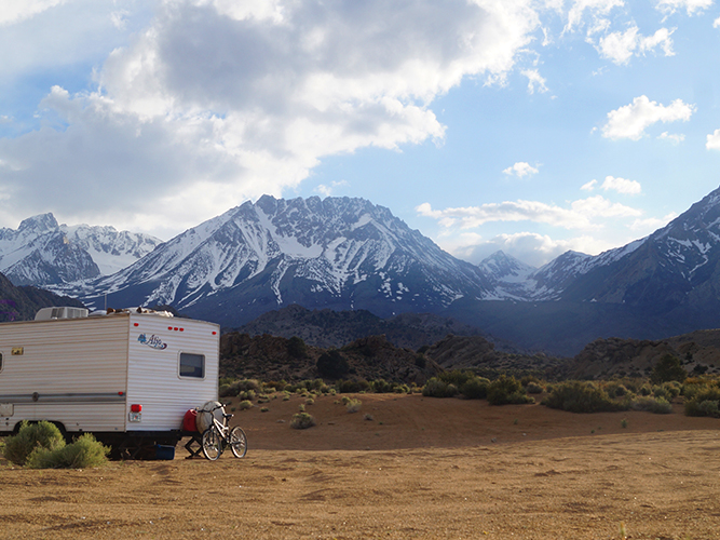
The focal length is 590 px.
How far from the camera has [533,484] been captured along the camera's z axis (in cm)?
909

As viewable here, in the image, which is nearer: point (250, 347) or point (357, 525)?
point (357, 525)

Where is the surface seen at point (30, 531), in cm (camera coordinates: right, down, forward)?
(-287, 228, 515)

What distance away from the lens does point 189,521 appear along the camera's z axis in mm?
5937

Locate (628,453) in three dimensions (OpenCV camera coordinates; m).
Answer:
(5.98, 4.08, 13.25)

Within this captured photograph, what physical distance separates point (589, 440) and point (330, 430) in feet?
26.9

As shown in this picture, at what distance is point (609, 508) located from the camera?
23.0ft

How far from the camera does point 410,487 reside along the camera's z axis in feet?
28.9

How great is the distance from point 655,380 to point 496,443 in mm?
20559

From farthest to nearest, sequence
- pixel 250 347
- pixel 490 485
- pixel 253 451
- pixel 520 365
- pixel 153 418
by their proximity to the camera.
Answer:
pixel 520 365 > pixel 250 347 > pixel 253 451 > pixel 153 418 > pixel 490 485

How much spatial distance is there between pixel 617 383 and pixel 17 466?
2613 centimetres

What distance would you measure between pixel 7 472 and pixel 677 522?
8.67m

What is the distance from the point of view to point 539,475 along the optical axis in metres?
10.2

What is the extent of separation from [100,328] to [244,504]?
6427 mm

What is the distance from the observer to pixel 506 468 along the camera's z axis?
11369 millimetres

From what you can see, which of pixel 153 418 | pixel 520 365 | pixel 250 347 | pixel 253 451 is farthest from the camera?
pixel 520 365

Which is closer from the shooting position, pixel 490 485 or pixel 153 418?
pixel 490 485

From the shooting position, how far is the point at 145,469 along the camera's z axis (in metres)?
10.2

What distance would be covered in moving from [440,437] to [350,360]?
1266 inches

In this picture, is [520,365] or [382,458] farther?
[520,365]

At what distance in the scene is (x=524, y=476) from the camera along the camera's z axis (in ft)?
33.0

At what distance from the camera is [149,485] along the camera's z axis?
8448mm

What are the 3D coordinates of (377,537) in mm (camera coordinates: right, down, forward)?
(158, 2457, 5454)
